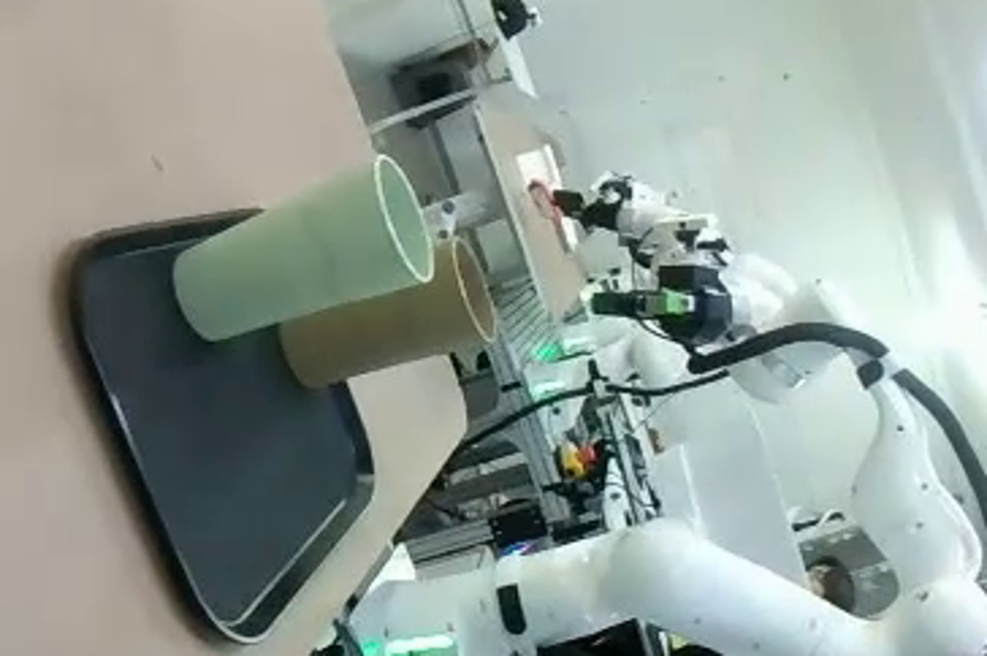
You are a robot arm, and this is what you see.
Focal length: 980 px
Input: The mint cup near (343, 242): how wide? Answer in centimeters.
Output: 7.3 centimeters
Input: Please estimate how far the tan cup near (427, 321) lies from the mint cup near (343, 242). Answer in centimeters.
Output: 14.8 centimeters
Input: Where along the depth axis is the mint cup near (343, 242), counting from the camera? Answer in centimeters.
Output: 58.2 centimeters
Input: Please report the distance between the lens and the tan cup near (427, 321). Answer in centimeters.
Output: 72.0 centimeters
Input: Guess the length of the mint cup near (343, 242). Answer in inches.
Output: 6.8 inches
